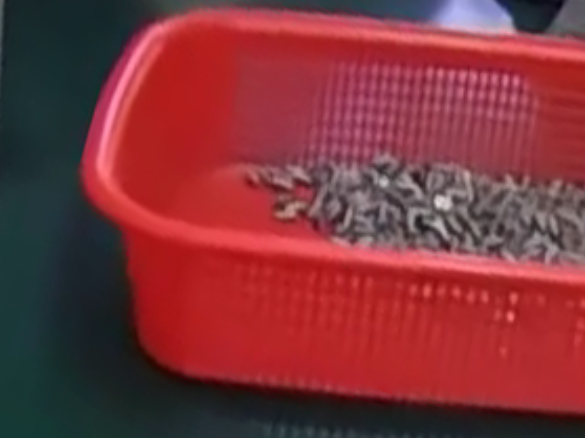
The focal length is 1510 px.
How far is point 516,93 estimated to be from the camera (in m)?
0.654

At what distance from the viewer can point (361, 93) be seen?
0.666 metres

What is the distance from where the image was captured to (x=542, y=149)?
669 millimetres

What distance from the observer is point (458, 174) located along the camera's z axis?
649 mm

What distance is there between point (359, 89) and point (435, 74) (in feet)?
0.122

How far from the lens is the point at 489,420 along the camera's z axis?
52.9cm

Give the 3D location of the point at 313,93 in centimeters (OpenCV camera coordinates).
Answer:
(0.9, -5.6, 67.1)

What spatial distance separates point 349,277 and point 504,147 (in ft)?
0.651

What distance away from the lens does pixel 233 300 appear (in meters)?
0.499

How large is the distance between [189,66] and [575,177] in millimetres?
176

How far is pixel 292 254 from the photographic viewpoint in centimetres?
48.5

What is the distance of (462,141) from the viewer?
26.48 inches

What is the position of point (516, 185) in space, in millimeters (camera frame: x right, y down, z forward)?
(98, -15, 653)

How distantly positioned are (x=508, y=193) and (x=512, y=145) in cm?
3.4

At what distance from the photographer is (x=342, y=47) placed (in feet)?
2.157

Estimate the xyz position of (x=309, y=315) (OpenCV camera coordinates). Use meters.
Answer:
(0.006, 0.032, 0.507)
